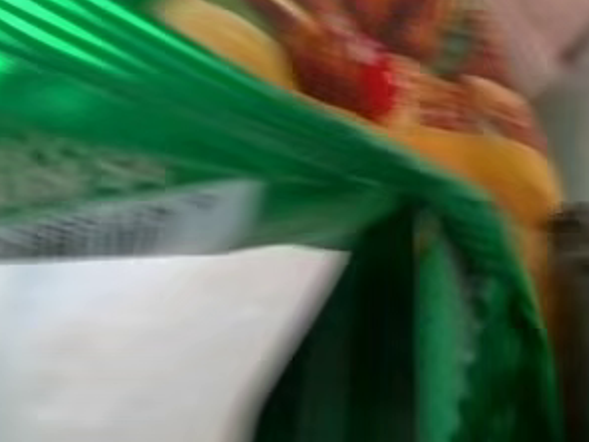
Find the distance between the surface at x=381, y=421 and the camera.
6.5 centimetres.
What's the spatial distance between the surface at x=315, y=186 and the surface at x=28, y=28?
2.6 centimetres.
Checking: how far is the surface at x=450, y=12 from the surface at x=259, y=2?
2.9 centimetres.
